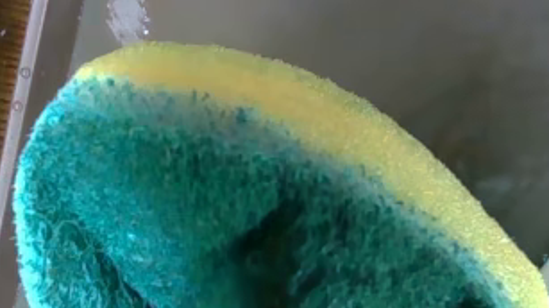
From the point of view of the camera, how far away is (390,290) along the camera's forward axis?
0.07m

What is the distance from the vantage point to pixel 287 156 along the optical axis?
0.201 feet

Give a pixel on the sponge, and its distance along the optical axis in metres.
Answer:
[265, 255], 0.065 metres

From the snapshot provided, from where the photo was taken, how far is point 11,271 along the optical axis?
7.34 inches

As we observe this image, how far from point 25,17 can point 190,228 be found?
130mm

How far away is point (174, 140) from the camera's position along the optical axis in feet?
0.20

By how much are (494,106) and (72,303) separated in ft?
0.62

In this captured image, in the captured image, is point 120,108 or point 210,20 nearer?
point 120,108

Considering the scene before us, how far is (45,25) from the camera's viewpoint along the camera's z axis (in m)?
0.17

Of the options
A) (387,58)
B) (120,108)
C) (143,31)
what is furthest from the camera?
(387,58)

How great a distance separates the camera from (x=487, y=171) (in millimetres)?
229

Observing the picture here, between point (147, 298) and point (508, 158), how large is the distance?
193mm

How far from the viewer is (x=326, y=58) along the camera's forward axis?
196 mm

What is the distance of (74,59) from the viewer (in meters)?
0.17

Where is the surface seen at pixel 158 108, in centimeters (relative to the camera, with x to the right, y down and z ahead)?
(-1.2, -0.5, 6.0)

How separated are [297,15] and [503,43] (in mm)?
76

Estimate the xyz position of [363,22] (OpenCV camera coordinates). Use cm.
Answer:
(2.8, -4.2, 19.6)

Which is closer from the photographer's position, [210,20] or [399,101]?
[210,20]
